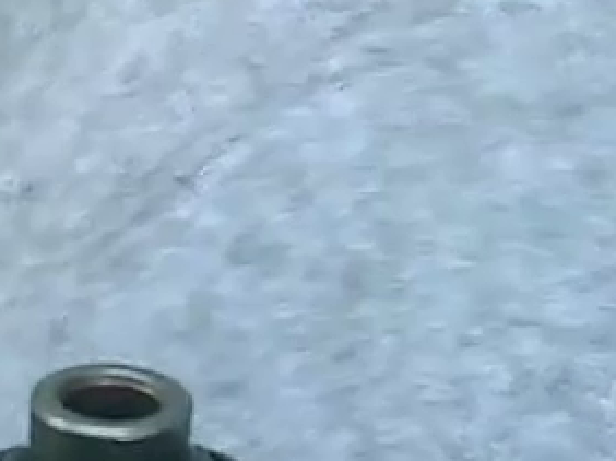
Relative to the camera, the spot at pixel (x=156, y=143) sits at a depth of 8 inches.
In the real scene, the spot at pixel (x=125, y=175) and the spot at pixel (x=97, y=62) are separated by 1 inch, point to point.
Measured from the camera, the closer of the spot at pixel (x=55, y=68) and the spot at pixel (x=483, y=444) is the spot at pixel (x=483, y=444).
